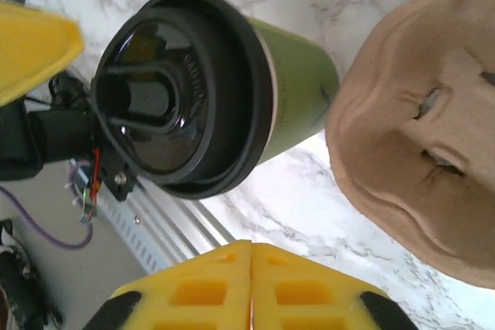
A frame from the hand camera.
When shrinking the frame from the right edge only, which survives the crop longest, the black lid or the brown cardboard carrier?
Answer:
The black lid.
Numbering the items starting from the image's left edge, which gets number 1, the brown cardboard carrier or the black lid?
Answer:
The black lid.
